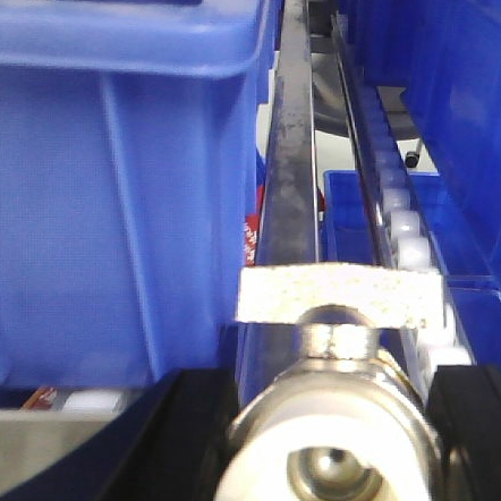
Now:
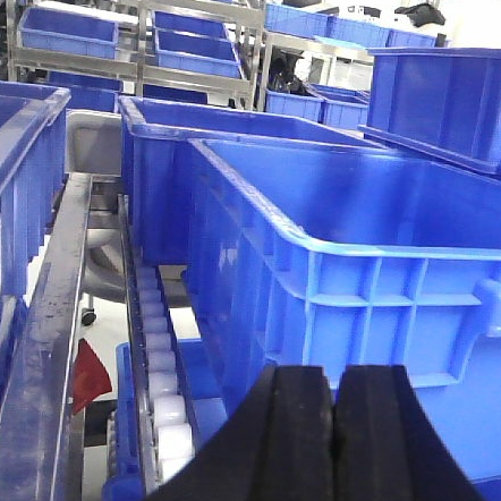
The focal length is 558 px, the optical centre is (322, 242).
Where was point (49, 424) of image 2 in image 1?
[305, 220]
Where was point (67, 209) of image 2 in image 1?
[289, 26]
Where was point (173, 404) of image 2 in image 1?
[409, 218]
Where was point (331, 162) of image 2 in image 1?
out of view
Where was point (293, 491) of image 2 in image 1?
on the gripper
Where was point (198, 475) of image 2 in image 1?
on the gripper
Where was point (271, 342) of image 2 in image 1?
out of view
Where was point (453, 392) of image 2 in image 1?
out of view
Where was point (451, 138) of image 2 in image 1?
out of view
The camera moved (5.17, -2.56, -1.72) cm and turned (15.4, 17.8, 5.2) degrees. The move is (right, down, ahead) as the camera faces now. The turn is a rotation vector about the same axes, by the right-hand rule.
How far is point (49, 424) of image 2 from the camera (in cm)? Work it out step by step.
Same point in image 1: (305, 220)
Lens distortion: small
Corrected for the turn = (305, 220) rotated by (-15.4, -17.8, -5.2) degrees = (125, 387)
Disparity in x = 125 − 49 = 76 px
Pixels from centre = 125 − 322 = -197 px
Depth = (focal length × move right − pixels from centre × move ahead) ÷ disparity = (558 × 5.17 − (-197) × (-1.72)) ÷ 76 = (2884.86 − 338.84) ÷ 76 = 2546.02 ÷ 76 = 33.5 cm
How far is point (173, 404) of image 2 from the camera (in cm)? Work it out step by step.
Same point in image 1: (409, 218)
Lens distortion: small
Corrected for the turn = (409, 218) rotated by (-15.4, -17.8, -5.2) degrees = (238, 371)
Disparity in x = 238 − 173 = 65 px
Pixels from centre = 238 − 322 = -84 px
Depth = (focal length × move right − pixels from centre × move ahead) ÷ disparity = (558 × 5.17 − (-84) × (-1.72)) ÷ 65 = (2884.86 − 144.48) ÷ 65 = 2740.38 ÷ 65 = 42.2 cm
